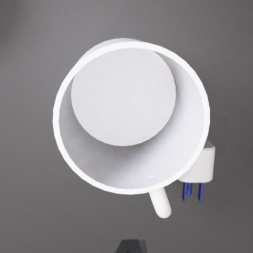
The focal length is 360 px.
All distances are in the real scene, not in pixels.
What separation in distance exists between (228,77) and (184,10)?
62 mm

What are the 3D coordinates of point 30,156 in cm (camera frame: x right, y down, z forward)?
(-7.7, 2.5, 29.3)

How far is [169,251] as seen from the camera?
0.32 metres

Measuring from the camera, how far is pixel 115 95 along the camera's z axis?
0.28 m

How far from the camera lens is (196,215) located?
31.6 cm

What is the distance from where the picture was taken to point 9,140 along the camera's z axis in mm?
288

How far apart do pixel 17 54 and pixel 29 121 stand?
5.2cm

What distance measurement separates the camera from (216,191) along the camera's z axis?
311 mm

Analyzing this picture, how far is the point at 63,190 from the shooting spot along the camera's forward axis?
0.30 metres

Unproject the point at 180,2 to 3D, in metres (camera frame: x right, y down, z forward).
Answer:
(0.039, -0.092, 0.270)

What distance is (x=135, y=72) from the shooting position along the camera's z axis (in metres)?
0.28

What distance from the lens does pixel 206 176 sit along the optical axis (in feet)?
0.90

